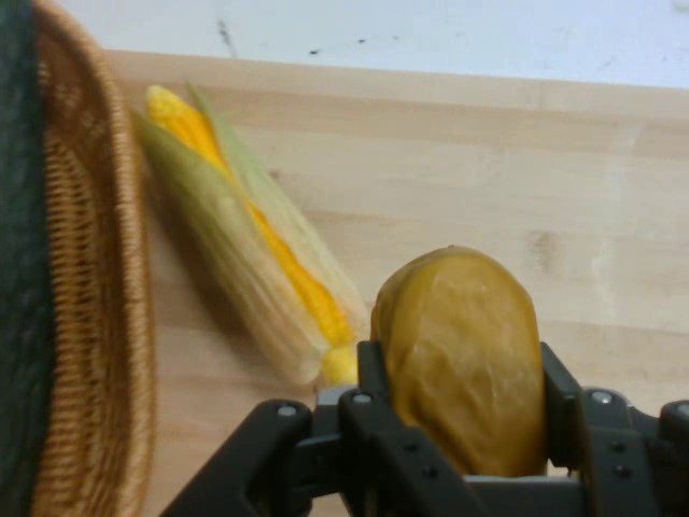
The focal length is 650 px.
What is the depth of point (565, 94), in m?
0.38
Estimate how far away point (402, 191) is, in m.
0.36
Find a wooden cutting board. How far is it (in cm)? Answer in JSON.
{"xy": [486, 162], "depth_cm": 36.6}
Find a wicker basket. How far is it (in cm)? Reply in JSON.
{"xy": [93, 290], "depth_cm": 35.0}
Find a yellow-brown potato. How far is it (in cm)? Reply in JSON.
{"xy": [462, 354], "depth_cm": 15.4}
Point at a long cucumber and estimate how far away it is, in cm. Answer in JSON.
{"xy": [19, 269], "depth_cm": 29.2}
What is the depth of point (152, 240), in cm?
36.1
